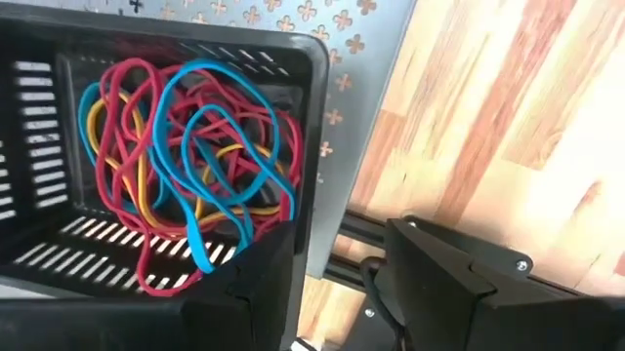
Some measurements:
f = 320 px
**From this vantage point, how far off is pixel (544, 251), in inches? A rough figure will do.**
Approximately 12 in

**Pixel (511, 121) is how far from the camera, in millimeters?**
Approximately 274 mm

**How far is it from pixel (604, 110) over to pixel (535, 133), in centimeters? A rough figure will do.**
Approximately 5 cm

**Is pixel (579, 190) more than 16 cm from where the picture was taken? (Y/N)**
Y

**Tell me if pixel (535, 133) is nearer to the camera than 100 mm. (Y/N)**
N

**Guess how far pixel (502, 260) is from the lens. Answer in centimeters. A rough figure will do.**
Approximately 29 cm

